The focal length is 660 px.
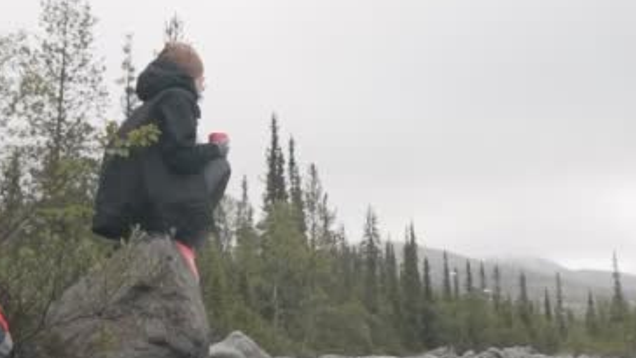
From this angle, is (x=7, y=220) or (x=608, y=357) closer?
(x=7, y=220)

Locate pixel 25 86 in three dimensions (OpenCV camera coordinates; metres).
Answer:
(-2.12, -0.66, 4.79)

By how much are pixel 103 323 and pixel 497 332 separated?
63470 mm

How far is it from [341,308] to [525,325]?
3067 cm

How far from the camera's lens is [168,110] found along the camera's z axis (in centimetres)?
514

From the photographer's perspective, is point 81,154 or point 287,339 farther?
point 287,339

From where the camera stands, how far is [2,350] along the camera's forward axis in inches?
142

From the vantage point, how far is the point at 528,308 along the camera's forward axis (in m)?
76.1

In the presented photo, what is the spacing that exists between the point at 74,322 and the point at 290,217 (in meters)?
37.6

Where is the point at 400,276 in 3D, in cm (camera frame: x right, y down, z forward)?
(824, 974, 6477)

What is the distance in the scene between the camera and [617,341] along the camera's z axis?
4711 centimetres

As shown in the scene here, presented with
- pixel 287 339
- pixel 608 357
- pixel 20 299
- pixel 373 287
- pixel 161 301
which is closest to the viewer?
pixel 20 299

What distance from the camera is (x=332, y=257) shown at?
51643mm

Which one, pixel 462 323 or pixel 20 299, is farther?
pixel 462 323

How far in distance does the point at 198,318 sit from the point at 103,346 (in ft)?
3.38

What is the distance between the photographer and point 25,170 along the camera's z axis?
17.1ft

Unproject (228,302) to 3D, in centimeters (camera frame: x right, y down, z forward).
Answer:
(-422, 583, 3048)

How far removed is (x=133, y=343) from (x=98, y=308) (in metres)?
0.38

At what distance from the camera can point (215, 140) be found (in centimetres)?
550

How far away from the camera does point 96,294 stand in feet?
16.3

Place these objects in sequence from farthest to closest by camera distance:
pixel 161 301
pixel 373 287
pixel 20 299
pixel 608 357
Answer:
pixel 373 287, pixel 608 357, pixel 161 301, pixel 20 299

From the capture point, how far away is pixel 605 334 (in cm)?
5421

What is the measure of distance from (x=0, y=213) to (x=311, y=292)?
126 feet
